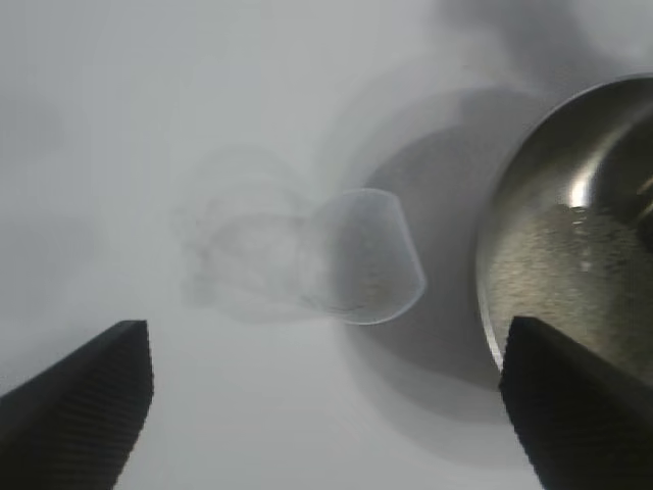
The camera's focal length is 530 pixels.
In this image, the depth of point (7, 230) is roughly 13.2in.
The camera depth at the scoop seen at (357, 260) is 14.1in.
The depth of point (329, 172) is 14.4in.
Point (469, 343) appears at a camera distance of 14.2in.
